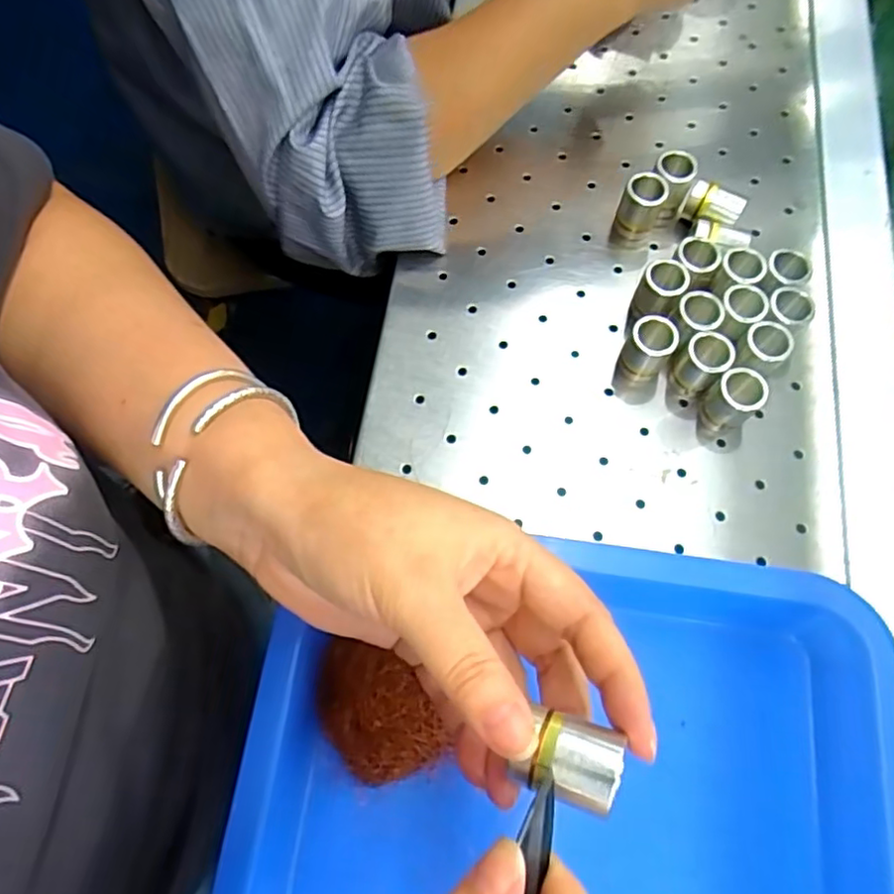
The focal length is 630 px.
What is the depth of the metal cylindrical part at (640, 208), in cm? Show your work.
Opposite edges: (655, 173), (624, 244)
Physical span ≈ 4.4 cm
Apparent span = √((655 - 624)² + (244 - 173)²) = 77 px
Distance from the camera = focal length × physical span / apparent span = 630 × 4.4 / 77 = 36.0 cm
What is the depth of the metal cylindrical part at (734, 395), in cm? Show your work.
Opposite edges: (700, 421), (764, 377)
Physical span ≈ 3.9 cm
Apparent span = √((764 - 700)² + (421 - 377)²) = 78 px
Distance from the camera = focal length × physical span / apparent span = 630 × 3.9 / 78 = 31.5 cm
